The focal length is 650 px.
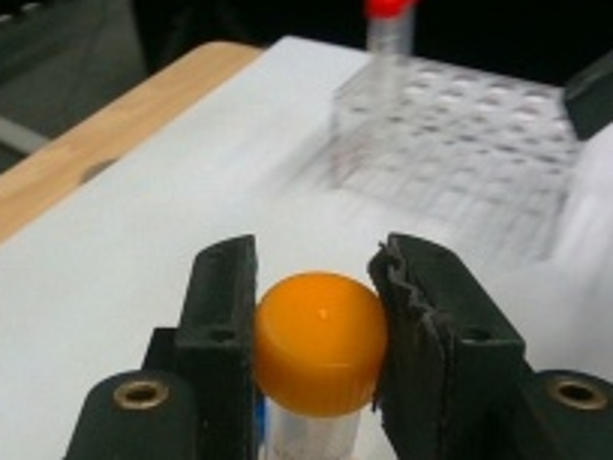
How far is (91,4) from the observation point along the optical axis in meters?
2.383

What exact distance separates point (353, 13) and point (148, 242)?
3.158ft

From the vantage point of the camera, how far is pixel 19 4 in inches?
88.72

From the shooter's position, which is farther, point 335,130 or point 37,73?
point 37,73

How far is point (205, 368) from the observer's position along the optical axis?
7.4 cm

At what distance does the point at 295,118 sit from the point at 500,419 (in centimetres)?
48.8

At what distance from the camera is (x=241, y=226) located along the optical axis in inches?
17.51

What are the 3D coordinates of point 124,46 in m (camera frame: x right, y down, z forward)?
(-0.582, -0.584, 2.083)

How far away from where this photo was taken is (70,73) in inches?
76.99

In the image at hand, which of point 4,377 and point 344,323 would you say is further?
point 4,377

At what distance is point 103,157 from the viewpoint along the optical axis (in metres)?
0.549

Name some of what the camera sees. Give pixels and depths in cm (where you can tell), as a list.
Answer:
- orange-capped tube (314, 419): 8.9 cm
- clear plastic rack (461, 136)

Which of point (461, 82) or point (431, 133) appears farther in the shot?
point (461, 82)

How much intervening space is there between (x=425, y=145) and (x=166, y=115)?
276 millimetres

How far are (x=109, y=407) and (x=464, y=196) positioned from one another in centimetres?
41.3

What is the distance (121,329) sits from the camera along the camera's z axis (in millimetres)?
374

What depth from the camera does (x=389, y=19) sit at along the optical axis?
0.416m

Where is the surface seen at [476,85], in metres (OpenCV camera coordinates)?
(0.110, -0.094, 0.442)
